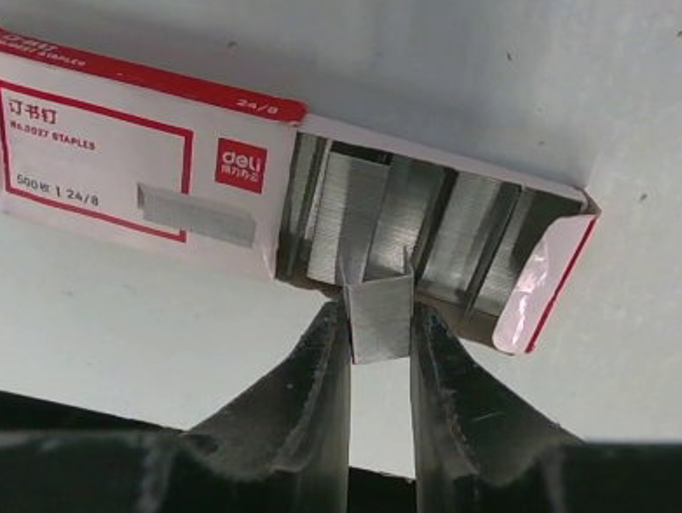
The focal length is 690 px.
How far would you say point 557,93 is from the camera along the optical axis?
0.412 feet

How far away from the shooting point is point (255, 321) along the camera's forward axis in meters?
0.174

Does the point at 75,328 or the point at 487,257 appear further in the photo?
the point at 75,328

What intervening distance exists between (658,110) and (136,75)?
10.1 cm

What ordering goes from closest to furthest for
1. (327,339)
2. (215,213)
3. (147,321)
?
(327,339)
(215,213)
(147,321)

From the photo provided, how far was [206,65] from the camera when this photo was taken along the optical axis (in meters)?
0.138

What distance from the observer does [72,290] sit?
0.596 feet

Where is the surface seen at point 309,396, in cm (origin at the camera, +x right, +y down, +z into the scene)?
(-0.4, 1.9, 9.5)

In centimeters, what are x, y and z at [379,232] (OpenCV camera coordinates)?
(0.8, -0.5, 14.1)

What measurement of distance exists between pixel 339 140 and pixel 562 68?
0.144 feet

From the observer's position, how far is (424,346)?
117mm

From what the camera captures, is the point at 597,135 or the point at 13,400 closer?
the point at 597,135

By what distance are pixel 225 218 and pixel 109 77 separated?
0.035 meters

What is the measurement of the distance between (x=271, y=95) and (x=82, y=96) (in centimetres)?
3.7

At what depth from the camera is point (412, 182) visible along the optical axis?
0.441ft

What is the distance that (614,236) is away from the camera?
139mm

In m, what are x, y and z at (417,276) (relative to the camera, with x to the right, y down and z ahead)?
(0.017, 0.004, 0.146)

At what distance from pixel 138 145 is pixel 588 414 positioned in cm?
12.2

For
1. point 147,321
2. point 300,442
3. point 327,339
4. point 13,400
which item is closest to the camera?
point 300,442

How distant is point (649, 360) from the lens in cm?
15.4

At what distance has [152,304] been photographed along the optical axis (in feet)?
0.584

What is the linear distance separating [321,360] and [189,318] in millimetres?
76
